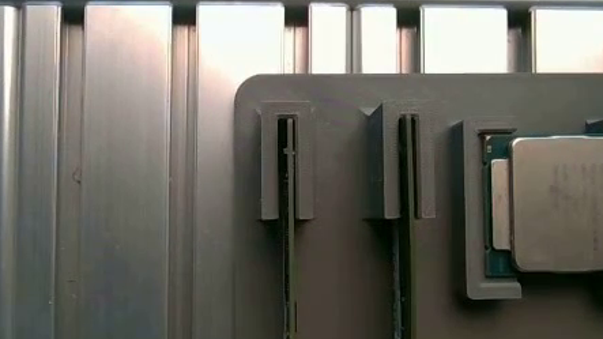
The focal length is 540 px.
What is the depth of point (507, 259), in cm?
16.7
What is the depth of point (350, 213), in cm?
17.9
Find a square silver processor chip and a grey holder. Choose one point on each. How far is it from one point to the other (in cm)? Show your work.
Square silver processor chip: pixel (569, 203), depth ≈ 16.5 cm
Grey holder: pixel (347, 331), depth ≈ 17.7 cm
Gap in the image plane ≈ 7.9 cm
Depth gap = 17.7 - 16.5 = 1.2 cm
Distance = sqrt(gap in the image plane^2 + depth gap^2) = sqrt(7.9^2 + 1.2^2) = 8.0 cm
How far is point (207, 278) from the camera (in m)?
0.185
